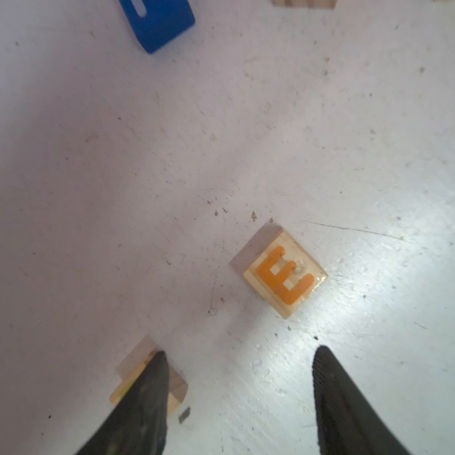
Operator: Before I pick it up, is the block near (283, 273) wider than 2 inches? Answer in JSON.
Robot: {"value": false}
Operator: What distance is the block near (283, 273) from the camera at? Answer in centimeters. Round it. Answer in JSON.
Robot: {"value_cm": 12}
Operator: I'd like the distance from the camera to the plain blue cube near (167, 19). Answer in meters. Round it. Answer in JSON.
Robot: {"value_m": 0.12}
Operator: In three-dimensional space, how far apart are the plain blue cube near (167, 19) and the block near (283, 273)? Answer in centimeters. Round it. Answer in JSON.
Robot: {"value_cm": 13}
